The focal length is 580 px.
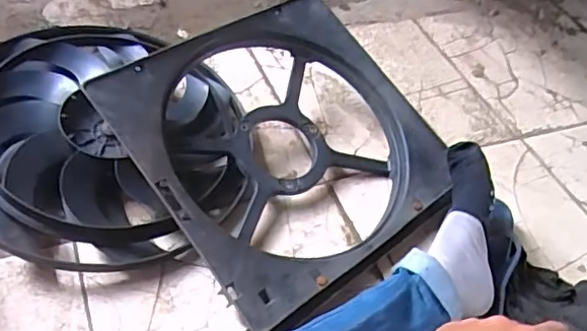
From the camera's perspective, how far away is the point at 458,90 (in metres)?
1.17

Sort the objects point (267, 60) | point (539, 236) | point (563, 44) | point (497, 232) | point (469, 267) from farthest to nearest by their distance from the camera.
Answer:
point (563, 44) → point (267, 60) → point (539, 236) → point (497, 232) → point (469, 267)

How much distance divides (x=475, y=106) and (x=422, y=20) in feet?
0.91

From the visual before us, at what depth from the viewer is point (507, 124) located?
1.13 m

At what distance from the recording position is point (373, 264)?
32.92 inches

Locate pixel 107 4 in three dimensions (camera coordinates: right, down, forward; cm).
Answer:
(-39.1, -33.9, 121.0)

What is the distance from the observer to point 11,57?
922 mm

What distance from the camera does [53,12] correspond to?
115.9 centimetres

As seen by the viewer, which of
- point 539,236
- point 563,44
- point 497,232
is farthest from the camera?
point 563,44

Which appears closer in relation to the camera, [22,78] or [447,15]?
[22,78]

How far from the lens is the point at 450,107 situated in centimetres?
114.7

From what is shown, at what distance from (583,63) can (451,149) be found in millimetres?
613

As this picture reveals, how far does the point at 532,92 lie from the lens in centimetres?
118.3

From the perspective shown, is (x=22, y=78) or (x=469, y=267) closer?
(x=469, y=267)

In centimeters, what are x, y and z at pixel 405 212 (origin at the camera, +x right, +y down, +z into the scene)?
(17.1, 7.3, 90.2)

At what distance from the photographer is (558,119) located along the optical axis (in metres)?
1.14

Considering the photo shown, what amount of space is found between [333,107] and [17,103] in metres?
0.55

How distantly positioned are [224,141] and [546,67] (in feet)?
2.44

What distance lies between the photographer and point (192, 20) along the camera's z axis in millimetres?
1255

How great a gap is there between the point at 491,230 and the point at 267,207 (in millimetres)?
337

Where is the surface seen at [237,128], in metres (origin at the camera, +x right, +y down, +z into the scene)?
(-0.090, -0.059, 0.928)

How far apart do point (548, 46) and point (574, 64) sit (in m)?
0.08

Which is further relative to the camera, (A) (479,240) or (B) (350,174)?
(B) (350,174)
